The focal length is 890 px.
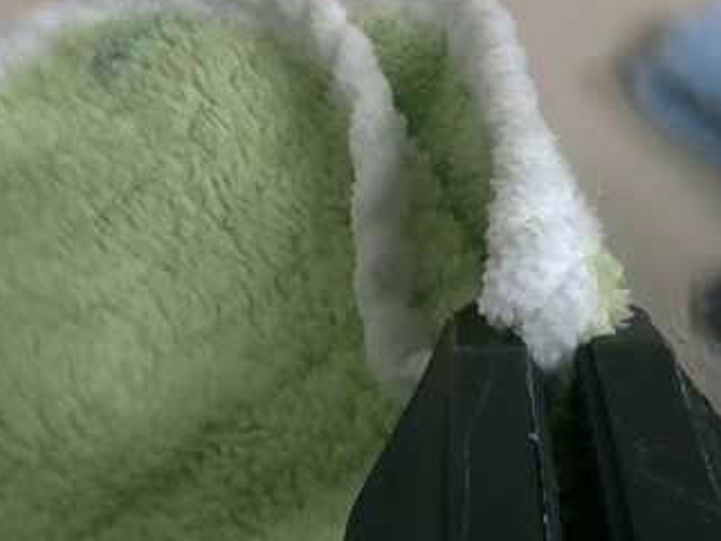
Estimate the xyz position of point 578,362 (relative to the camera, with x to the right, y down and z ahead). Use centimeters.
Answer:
(1.9, 0.8, 7.8)

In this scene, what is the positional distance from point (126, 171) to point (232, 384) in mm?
34

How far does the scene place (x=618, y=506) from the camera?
0.063 metres

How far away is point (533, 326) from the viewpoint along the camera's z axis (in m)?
0.079

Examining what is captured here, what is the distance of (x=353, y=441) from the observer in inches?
4.41

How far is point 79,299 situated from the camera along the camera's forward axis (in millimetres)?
123

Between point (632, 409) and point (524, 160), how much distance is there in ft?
0.104

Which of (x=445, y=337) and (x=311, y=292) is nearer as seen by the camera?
(x=445, y=337)

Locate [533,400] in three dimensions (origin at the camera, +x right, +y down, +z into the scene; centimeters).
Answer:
(1.4, 1.1, 7.1)

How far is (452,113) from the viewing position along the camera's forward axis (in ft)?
0.369

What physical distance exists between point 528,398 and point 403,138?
5.1cm

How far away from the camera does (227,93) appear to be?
12.9 cm

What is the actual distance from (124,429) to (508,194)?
6.0 cm

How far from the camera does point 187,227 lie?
126 millimetres

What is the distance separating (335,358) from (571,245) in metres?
0.044

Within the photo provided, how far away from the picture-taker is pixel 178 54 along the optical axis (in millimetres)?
130

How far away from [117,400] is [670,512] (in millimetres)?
76

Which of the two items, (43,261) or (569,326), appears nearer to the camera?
(569,326)

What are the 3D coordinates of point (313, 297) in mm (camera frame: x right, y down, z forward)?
(-6, 4, 122)

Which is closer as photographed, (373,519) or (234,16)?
(373,519)

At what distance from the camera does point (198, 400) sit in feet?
0.389
